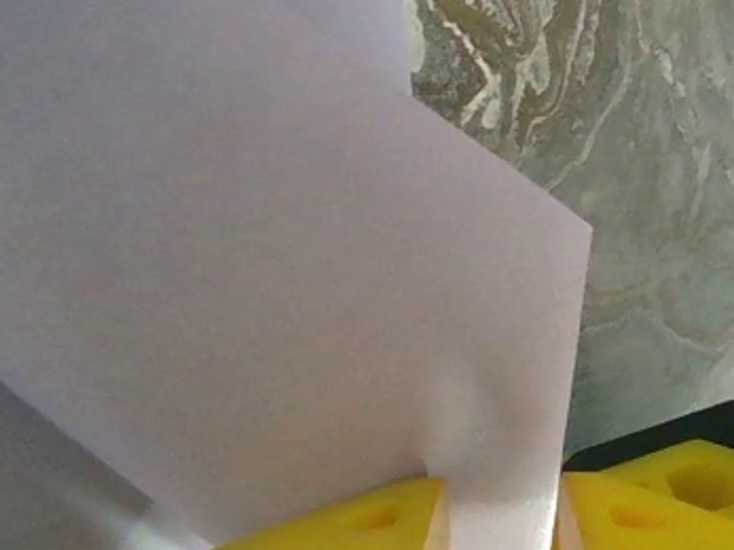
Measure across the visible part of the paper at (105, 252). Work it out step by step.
True size ~ 4.1 cm
Endpoints: (9, 386), (282, 9)
Size in the image = sqrt((282 - 9)**2 + (386 - 9)**2) = 465 px
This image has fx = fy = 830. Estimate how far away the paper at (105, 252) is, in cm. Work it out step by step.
Distance from the camera = focal length * true size / size in the image = 830 * 4.1 / 465 = 7.3 cm
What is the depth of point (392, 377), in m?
0.090
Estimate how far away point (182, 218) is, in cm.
7.4
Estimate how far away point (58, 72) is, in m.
0.065
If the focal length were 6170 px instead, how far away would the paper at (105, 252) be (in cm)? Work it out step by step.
Distance from the camera = focal length * true size / size in the image = 6170 * 4.1 / 465 = 54.4 cm
